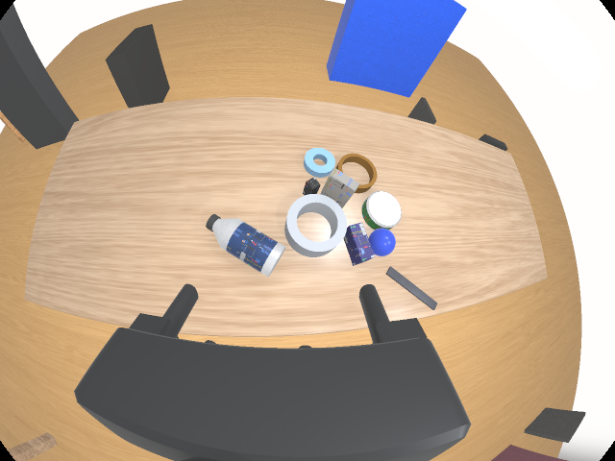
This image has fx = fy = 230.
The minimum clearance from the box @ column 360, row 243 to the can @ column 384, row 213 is 0.032 metres.
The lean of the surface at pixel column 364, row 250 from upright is 89°.
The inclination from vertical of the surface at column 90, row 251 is 90°.
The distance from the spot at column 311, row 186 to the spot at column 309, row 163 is 0.083 metres.
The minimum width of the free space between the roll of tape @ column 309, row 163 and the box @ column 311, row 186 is 0.035 metres.
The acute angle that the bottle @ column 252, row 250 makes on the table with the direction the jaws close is 30°.
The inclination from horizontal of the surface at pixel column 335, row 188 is 90°.
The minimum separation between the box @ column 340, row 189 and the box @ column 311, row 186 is 0.007 metres.
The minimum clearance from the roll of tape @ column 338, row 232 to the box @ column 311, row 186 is 0.008 metres.
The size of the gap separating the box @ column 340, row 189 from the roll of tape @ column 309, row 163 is 0.043 metres.
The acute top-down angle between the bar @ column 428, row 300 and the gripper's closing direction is 37°.
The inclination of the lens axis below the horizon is 69°.
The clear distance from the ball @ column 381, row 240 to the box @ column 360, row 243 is 0.008 metres.
